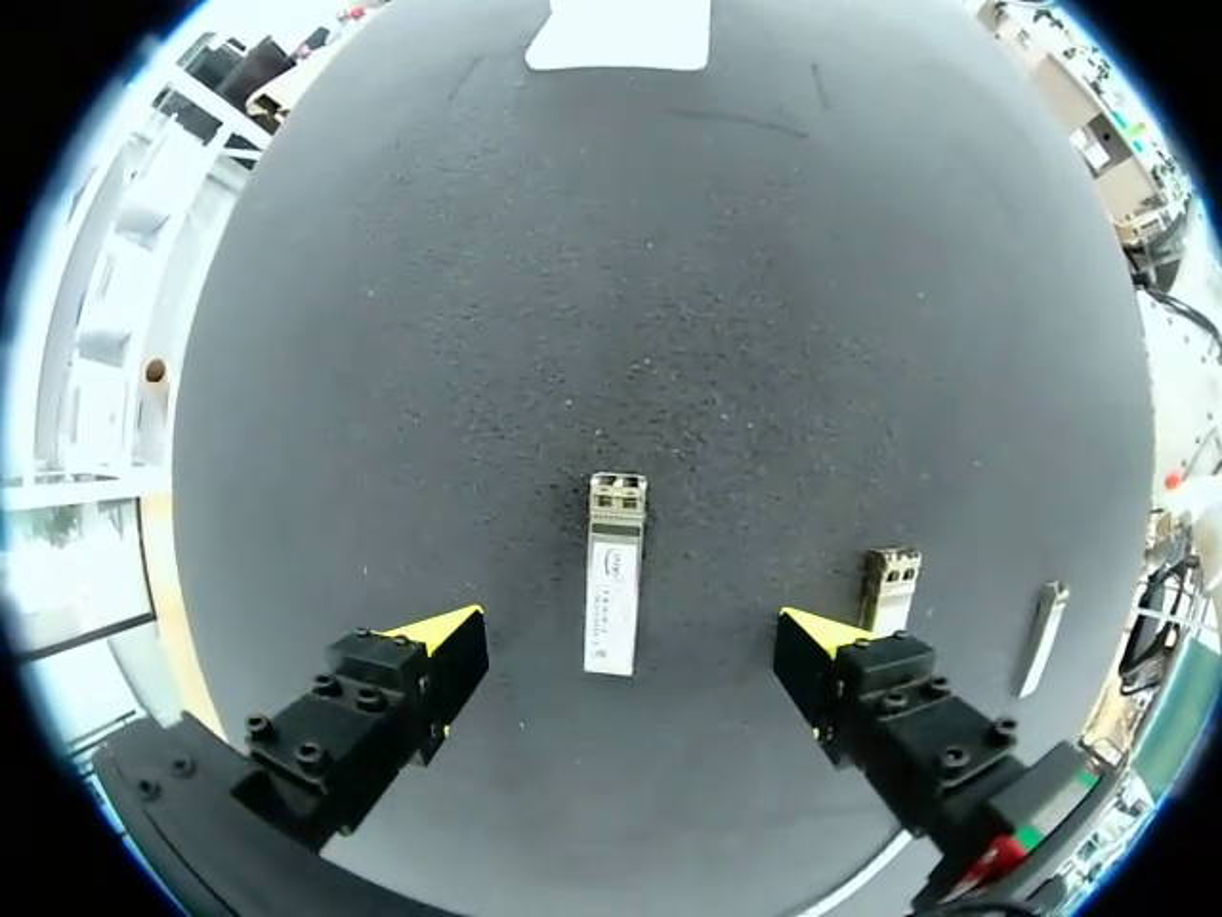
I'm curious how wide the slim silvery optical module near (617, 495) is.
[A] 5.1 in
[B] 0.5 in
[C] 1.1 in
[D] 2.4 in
B
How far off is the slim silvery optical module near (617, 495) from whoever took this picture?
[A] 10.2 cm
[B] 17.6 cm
A
